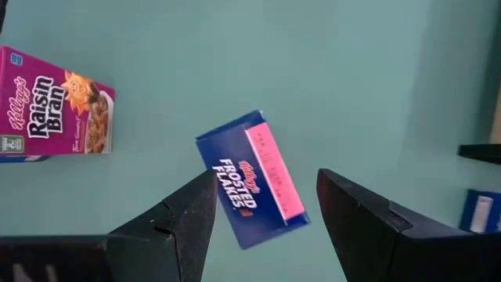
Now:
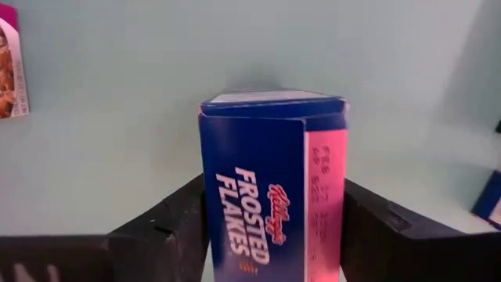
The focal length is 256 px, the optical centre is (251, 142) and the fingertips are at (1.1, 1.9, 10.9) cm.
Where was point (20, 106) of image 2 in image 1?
[107, 147]
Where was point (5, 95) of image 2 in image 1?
[101, 139]
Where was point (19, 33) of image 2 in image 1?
[114, 103]
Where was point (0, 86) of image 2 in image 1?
[100, 133]
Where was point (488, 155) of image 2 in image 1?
[458, 175]
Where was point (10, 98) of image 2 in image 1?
[103, 141]
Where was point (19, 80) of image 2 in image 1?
[109, 131]
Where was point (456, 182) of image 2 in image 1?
[439, 200]
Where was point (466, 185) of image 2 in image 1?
[448, 202]
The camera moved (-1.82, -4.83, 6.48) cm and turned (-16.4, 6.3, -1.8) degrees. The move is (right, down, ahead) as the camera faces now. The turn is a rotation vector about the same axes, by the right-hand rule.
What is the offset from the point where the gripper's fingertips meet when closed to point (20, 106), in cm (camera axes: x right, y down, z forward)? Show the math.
In image 1: (107, 147)
Lens distortion: small
Without the rotation = (107, 147) rotated by (16.4, -6.3, 1.8) degrees = (61, 64)
Shift in y = 64 - 106 = -42 px
Pixels from centre = 64 - 142 = -78 px
Depth = (focal length * move down - pixels from centre * move ahead) / shift = (256 * (-4.83) - (-78) * 6.48) / (-42) = (-1236.48 - (-505.44)) / (-42) = -731.04 / (-42) = 17.4 cm
Right of the camera: about -15.9 cm
Down from the camera: about -2.4 cm
Offset = (right, down, depth) - fingertips = (-15.9, -2.4, 17.4) - (1.1, 1.9, 10.9) = (-17.0, -4.3, 6.5) cm
If I closed now, would that point be between the fingertips? no
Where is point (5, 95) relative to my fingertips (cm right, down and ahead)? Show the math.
In image 1: (101, 139)
Lens distortion: small
Without the rotation = (101, 139) rotated by (16.4, -6.3, 1.8) degrees = (53, 54)
Shift in x = 53 - 5 = 48 px
Pixels from centre = 53 - 251 = -198 px
Depth = (focal length * move right - pixels from centre * move ahead) / shift = (256 * (-1.82) - (-198) * 6.48) / 48 = (-465.92 - (-1283.04)) / 48 = 817.12 / 48 = 17.0 cm
Right of the camera: about -16.6 cm
Down from the camera: about -3.2 cm
Offset = (right, down, depth) - fingertips = (-16.6, -3.2, 17.0) - (1.1, 1.9, 10.9) = (-17.7, -5.1, 6.1) cm
If I closed now, would that point be between the fingertips? no
